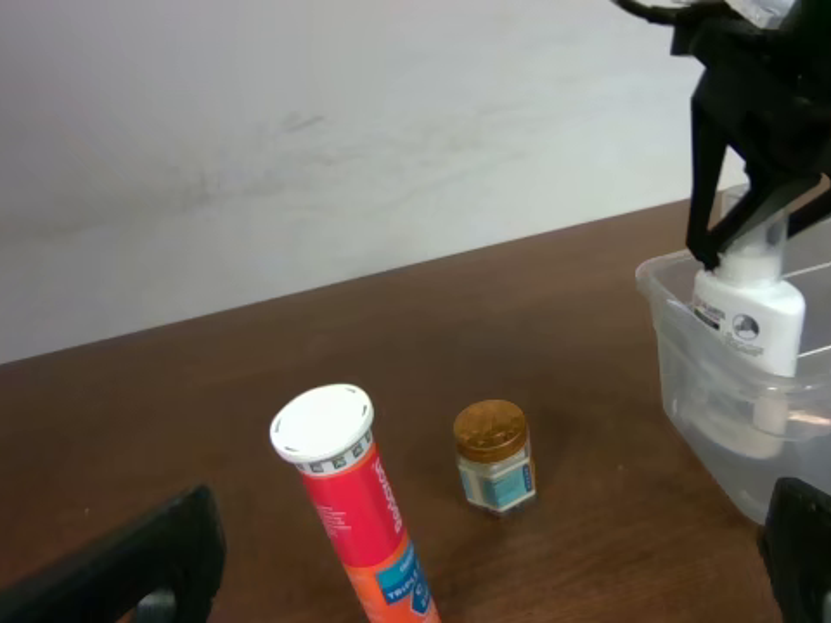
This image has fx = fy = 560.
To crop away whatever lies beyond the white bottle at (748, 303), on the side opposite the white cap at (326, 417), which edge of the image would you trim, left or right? Right
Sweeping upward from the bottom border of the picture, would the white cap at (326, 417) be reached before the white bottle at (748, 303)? Yes
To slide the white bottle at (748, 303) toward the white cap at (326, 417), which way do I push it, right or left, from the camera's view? Left
